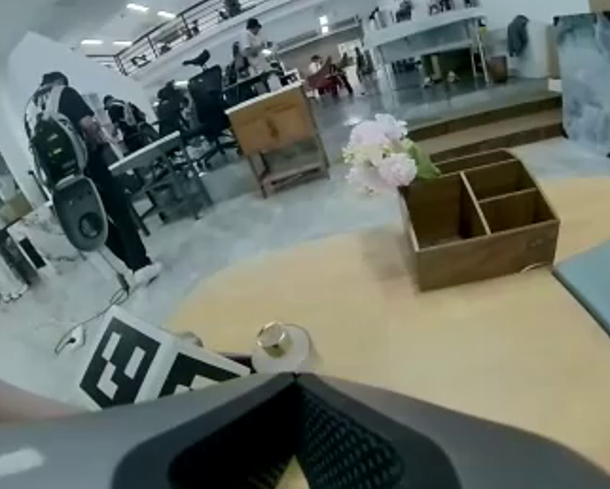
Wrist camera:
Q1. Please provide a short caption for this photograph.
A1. Tabletop organiser in a busy workspace

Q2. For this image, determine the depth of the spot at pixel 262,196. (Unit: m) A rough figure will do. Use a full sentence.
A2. Seen from the camera, the spot at pixel 262,196 lies at a depth of 2.35 metres.

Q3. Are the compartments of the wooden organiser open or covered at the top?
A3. The compartments of the organiser are open at the top.

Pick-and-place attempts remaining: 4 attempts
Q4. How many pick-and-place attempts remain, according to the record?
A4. 4 attempts

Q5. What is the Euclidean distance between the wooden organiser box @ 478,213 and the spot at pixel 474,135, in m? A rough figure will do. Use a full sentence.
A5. The spot at pixel 474,135 lies at a distance from the wooden organiser box @ 478,213 of about 1.79 metres.

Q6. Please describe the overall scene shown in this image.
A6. A light wooden table stands in the foreground, holding a brown compartmented organiser with pale pink flowers beside it. The dark jaws of a gripper are visible at the bottom edge, near a black-and-white patterned marker. Behind the table is a large, bright indoor workspace with desks, chairs, steps and several people.

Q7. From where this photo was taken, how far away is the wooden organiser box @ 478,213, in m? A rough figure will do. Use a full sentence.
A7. From the lens, the wooden organiser box @ 478,213 is about 0.34 metres away.

